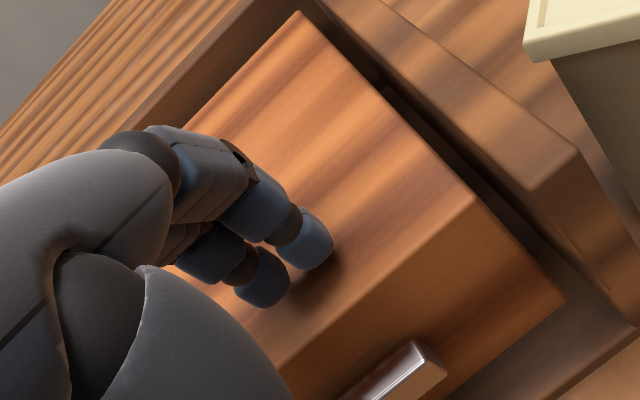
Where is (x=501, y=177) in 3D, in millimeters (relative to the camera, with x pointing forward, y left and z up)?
(172, -55, 7)

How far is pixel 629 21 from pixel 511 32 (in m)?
0.20

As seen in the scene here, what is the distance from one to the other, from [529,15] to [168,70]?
20.90 inches

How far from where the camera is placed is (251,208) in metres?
0.16

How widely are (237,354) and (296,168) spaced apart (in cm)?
15.5

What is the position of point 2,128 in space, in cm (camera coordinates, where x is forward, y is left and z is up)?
(96.9, 54.3, 12.2)

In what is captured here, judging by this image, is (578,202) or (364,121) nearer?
(578,202)

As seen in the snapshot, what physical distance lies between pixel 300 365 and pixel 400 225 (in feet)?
0.18

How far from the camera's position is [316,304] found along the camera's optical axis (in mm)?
185

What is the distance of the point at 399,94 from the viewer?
32.8cm

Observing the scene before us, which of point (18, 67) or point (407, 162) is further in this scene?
point (18, 67)

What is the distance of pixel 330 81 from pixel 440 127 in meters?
0.05

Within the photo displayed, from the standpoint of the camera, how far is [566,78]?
0.16 meters

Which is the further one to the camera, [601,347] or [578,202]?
[601,347]

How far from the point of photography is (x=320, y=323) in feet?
0.59

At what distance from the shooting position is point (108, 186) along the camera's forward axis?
88 millimetres

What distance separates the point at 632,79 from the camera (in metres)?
0.15

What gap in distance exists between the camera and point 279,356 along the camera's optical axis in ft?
0.60

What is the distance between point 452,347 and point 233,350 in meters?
0.15

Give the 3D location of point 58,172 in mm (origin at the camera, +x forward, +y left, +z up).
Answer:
(87, 40, 4)

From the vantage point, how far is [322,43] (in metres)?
0.26

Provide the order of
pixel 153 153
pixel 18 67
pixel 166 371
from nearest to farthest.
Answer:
1. pixel 166 371
2. pixel 153 153
3. pixel 18 67

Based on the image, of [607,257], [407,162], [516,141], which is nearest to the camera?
[516,141]
